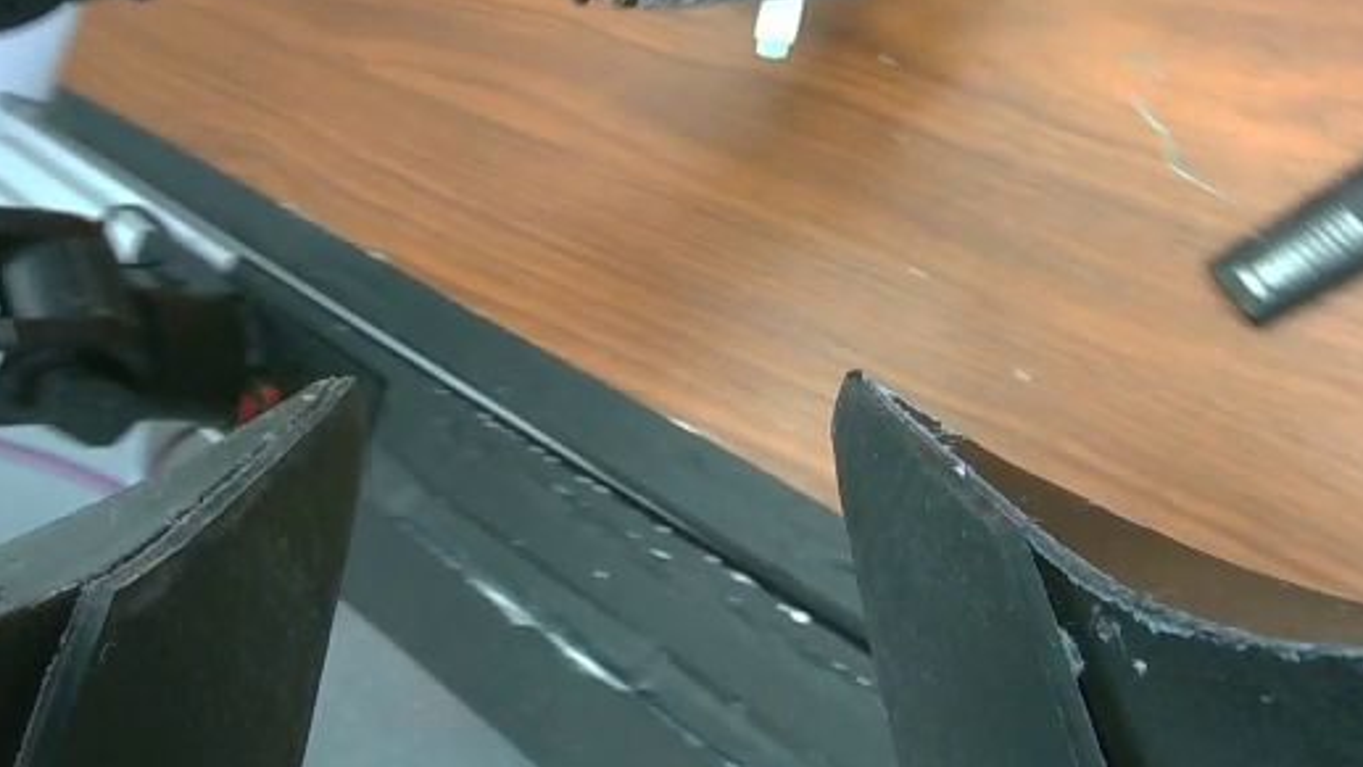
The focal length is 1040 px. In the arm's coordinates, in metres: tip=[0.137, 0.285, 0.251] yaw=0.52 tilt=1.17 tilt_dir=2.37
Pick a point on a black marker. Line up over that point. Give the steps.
Black marker: pixel (1359, 222)
Spot straight below the gripper: (972, 458)
Offset right in the image ≈ 0.111 m
Offset up in the image ≈ 0.062 m
Image right, in the arm's axes = (cos(yaw), sin(yaw)) = (cos(0.52), sin(0.52)) = (0.868, 0.497)
Image up, in the arm's axes = (-sin(yaw), cos(yaw)) = (-0.497, 0.868)
Move = offset right × image right + offset up × image up = 0.111 × (0.868, 0.497) + 0.062 × (-0.497, 0.868) = (0.066, 0.109) m
New position = tip + move = (0.137, 0.285) + (0.066, 0.109) = (0.203, 0.394) m
Length of the move = √(0.066² + 0.109²) = 0.127 m
Lined up before moving (within 0.02 m)? 0.127 ≥ 0.02, so no
